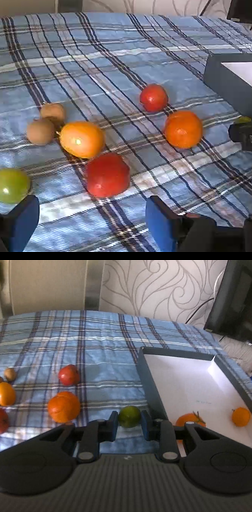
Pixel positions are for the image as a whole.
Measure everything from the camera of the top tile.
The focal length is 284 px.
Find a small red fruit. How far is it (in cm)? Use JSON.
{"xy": [153, 96], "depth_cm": 29.5}
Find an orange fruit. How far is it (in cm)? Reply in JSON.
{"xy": [82, 138], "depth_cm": 23.5}
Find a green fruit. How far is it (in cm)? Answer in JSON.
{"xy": [10, 184], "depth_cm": 19.6}
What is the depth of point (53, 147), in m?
0.255
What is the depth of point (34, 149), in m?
0.251
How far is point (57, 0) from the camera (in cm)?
52.1
